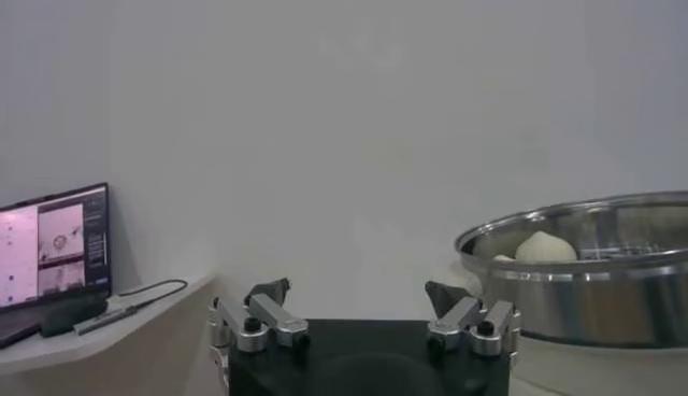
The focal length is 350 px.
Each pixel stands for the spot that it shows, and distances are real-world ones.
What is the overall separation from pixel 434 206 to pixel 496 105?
0.759 feet

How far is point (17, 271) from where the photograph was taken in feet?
2.634

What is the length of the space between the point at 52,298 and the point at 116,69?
53.4 cm

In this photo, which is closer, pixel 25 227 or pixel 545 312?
pixel 545 312

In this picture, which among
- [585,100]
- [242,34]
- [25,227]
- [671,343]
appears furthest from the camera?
[25,227]

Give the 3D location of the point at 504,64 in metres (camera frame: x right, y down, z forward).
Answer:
(0.313, -0.266, 0.692)

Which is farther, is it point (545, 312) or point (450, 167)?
point (450, 167)

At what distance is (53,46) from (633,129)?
4.189 ft

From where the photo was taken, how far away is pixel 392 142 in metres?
0.733

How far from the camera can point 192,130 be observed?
2.606 ft

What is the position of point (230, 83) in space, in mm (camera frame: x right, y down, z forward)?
(-253, -255, 776)

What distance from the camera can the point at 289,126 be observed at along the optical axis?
2.501 feet

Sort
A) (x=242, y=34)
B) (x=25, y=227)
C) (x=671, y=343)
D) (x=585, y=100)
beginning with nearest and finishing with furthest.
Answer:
(x=671, y=343), (x=585, y=100), (x=242, y=34), (x=25, y=227)

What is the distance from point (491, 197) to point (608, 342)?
44.6cm

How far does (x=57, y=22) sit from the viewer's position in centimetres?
83.0

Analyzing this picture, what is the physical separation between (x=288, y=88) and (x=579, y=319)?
2.150 ft

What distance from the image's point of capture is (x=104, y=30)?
2.671 feet

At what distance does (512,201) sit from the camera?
0.706 m

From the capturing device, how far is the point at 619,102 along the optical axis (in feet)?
2.181

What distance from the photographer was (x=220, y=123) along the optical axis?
78.4 cm

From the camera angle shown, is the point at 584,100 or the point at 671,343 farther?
the point at 584,100

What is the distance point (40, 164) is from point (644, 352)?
3.776 feet

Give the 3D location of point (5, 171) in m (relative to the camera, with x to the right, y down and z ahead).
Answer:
(-0.835, -0.068, 0.862)
